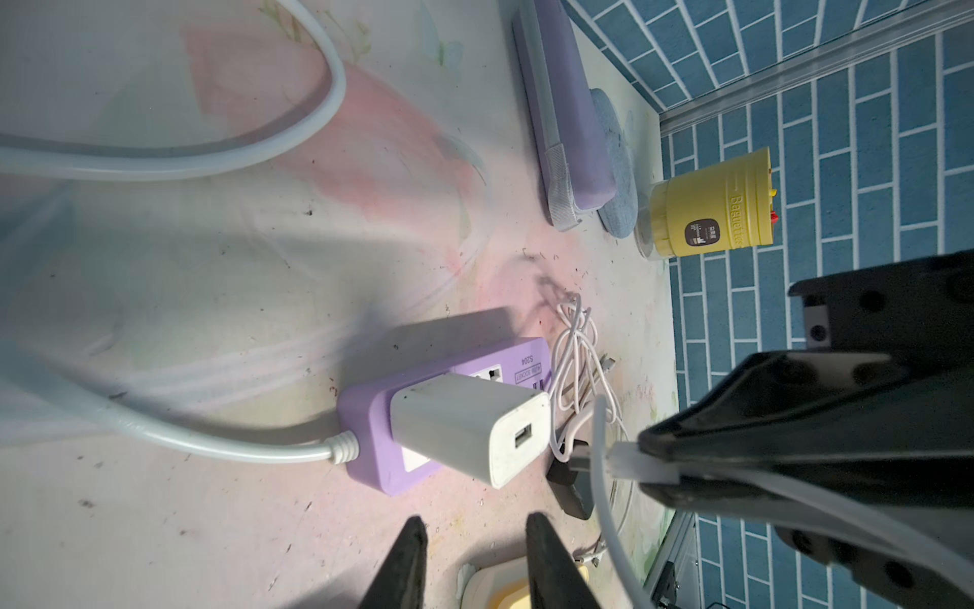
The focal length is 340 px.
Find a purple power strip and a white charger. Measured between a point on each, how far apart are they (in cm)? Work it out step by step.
Purple power strip: at (522, 356), depth: about 23.8 cm
White charger: at (475, 424), depth: about 13.1 cm
Offset across the image: about 3.6 cm
Depth offset = 23.8 - 13.1 = 10.7 cm
Total distance = sqrt(offset across the image^2 + depth offset^2) = sqrt(3.6^2 + 10.7^2) = 11.3 cm
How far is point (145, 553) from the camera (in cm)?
12.0
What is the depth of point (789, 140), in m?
0.560
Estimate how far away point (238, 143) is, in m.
0.144
